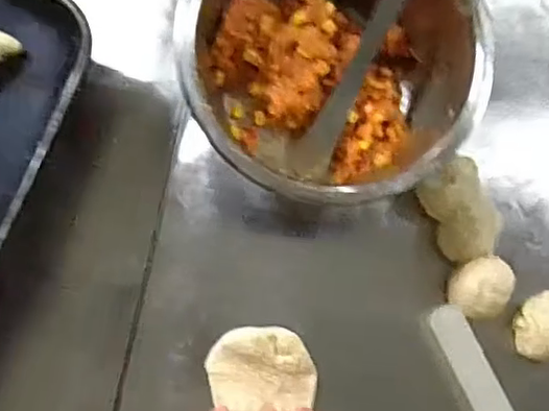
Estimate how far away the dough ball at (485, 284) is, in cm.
50.5
